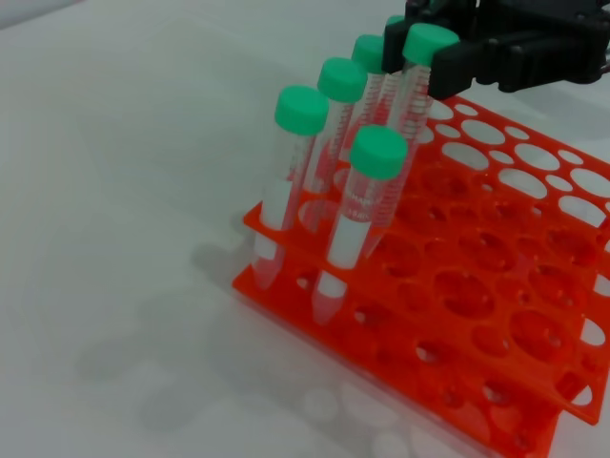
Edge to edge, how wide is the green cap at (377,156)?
1.9 centimeters
